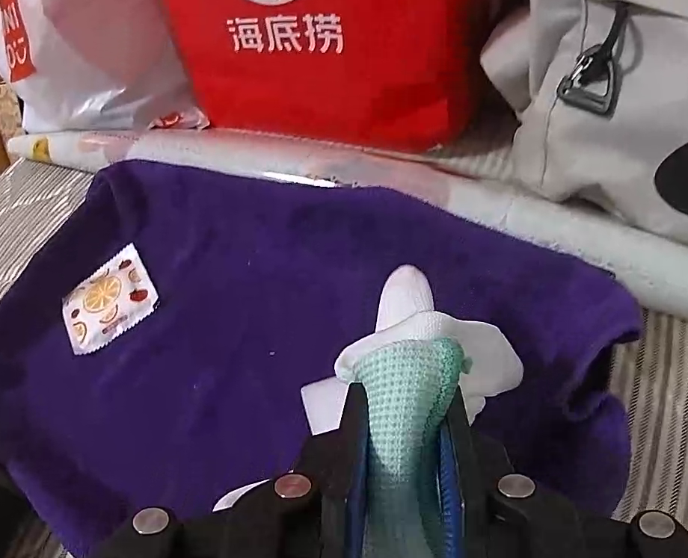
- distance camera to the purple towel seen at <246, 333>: 24 cm
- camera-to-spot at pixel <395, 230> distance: 22 cm
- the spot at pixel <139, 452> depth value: 20 cm
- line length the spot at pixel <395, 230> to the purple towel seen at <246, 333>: 9 cm
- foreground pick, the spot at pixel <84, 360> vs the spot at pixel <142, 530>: the spot at pixel <142, 530>
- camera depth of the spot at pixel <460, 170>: 30 cm
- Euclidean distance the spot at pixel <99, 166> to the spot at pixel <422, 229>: 29 cm
